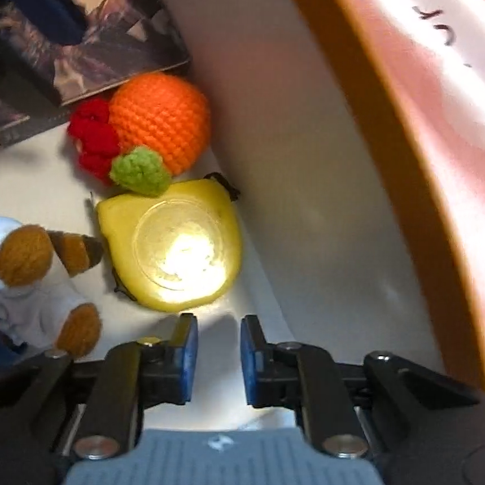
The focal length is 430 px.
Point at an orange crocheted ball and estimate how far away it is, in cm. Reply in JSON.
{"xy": [161, 113], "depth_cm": 17.3}
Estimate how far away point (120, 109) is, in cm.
17.5
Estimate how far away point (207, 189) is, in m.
0.20
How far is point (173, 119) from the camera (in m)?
0.17
